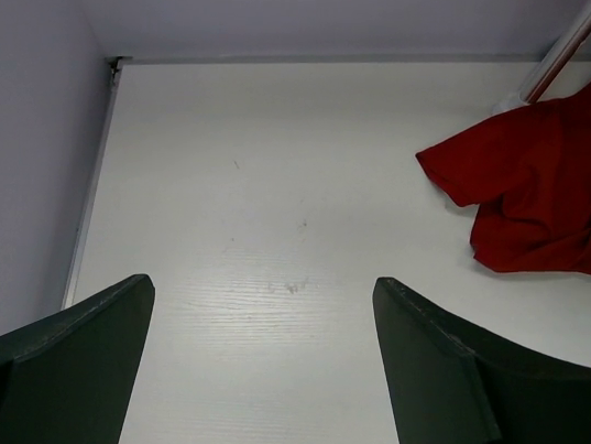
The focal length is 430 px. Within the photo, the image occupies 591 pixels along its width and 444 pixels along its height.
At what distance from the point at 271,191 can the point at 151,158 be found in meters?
0.180

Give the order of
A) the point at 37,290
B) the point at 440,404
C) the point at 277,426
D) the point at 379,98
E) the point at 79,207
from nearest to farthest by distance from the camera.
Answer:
the point at 440,404 → the point at 277,426 → the point at 37,290 → the point at 79,207 → the point at 379,98

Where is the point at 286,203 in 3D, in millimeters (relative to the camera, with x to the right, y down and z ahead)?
(-12, -25, 576)

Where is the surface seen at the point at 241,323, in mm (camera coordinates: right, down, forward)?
(-64, 120, 503)

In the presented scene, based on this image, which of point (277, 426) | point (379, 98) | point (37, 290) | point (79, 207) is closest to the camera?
point (277, 426)

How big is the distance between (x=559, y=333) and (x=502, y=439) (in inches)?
20.83

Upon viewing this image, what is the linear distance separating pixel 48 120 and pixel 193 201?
0.208 meters

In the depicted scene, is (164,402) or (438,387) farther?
(164,402)

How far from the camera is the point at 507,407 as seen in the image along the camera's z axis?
0.201 ft

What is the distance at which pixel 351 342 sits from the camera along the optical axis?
49.6 cm

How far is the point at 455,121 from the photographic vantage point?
64.0 centimetres

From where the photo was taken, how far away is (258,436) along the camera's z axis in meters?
0.449

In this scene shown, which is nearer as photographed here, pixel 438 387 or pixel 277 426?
pixel 438 387

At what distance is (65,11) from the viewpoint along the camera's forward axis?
22.82 inches

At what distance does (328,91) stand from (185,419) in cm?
49.2

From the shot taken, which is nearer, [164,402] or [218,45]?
[164,402]

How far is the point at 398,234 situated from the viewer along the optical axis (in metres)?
0.558

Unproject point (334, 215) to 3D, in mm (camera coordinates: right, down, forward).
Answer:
(50, -8, 569)

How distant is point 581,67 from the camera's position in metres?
0.686

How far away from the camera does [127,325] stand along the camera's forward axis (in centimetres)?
12.5

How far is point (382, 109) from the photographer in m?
0.649

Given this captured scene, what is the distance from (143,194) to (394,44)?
45.8 cm

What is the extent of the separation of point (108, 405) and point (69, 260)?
1.720ft
